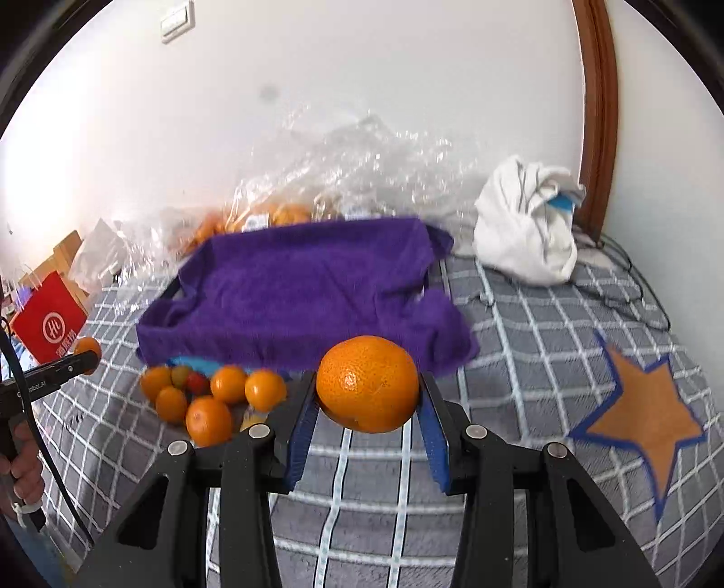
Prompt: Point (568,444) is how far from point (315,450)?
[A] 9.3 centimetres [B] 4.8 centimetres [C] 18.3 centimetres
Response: C

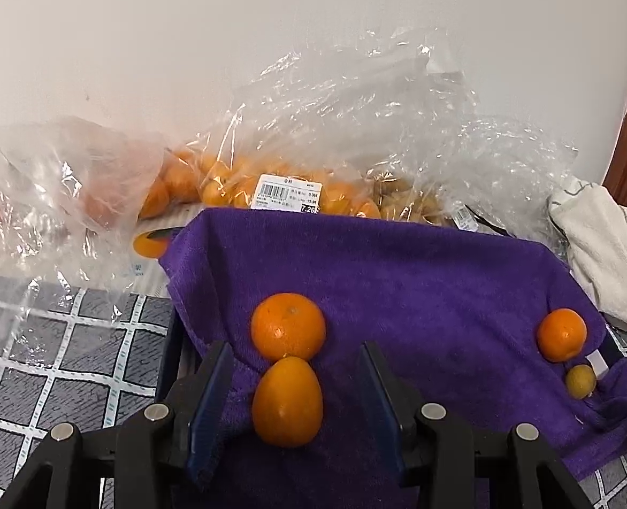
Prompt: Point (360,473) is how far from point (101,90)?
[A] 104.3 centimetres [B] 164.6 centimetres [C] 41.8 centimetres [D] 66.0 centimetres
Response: C

